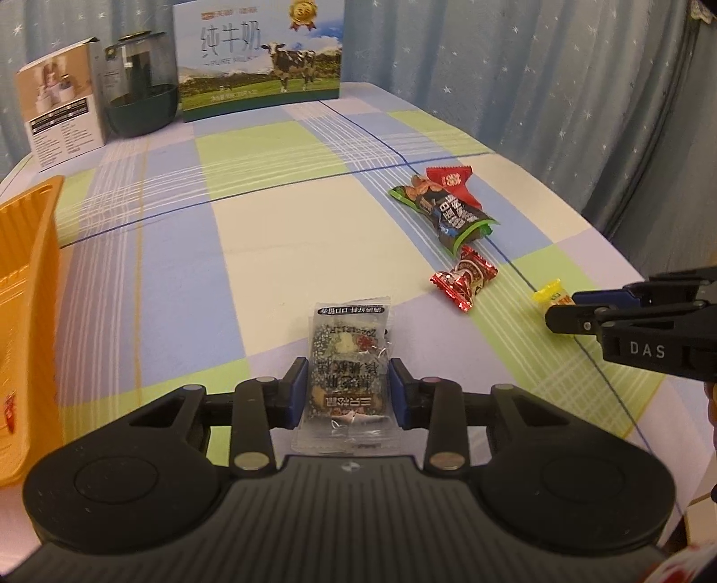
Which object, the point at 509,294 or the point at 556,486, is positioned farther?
the point at 509,294

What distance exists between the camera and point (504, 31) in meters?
0.610

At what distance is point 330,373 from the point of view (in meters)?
0.149

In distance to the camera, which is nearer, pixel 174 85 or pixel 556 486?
pixel 556 486

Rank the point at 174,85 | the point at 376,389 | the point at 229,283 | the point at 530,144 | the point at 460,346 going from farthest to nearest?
the point at 530,144 → the point at 174,85 → the point at 229,283 → the point at 460,346 → the point at 376,389

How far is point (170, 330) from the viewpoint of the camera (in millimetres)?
194

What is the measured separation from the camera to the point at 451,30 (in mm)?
606

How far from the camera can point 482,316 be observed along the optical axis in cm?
22.2

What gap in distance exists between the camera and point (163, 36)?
0.341m

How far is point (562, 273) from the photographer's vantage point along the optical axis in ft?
0.858

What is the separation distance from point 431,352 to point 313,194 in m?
0.187

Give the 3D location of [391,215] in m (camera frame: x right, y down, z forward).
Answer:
(0.037, -0.062, 0.296)

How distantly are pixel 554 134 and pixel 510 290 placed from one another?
92.2cm

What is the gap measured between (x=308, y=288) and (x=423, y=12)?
73.5cm

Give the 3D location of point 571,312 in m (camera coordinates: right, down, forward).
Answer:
(0.138, 0.018, 0.176)

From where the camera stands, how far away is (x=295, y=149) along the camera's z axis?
1.222 feet

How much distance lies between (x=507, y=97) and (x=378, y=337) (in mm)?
953

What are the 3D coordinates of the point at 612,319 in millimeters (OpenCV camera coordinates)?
(140, 19, 138)

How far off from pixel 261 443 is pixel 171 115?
1.783ft

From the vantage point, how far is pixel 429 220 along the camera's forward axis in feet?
0.963

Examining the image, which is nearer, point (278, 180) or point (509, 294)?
point (509, 294)

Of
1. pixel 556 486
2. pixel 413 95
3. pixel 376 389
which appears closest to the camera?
pixel 556 486

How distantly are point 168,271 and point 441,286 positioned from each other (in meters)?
0.201
